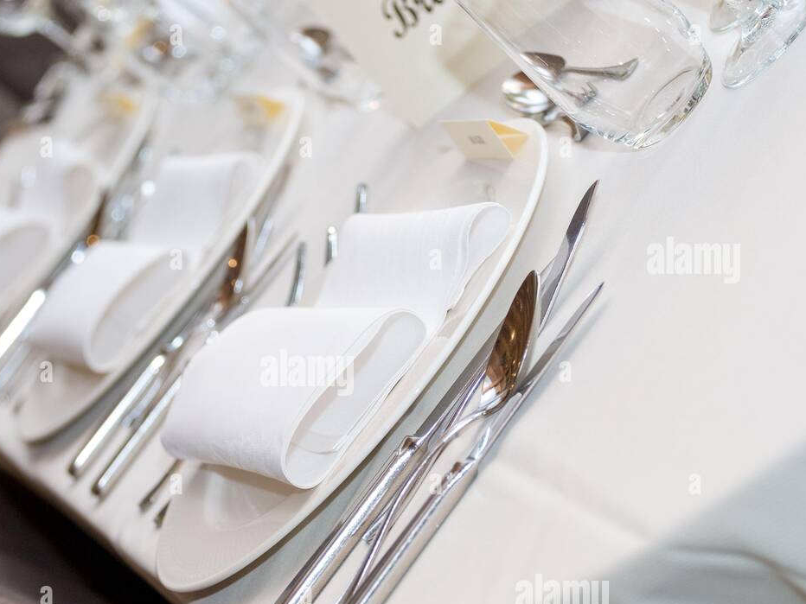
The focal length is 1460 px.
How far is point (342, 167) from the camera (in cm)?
91.8
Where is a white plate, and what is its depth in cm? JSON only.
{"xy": [273, 507], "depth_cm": 67.9}
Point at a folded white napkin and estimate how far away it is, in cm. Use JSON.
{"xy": [330, 345], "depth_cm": 65.3}
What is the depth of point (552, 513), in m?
0.599
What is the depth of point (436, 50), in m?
0.831
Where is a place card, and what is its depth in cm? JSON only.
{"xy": [485, 139], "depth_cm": 73.9}
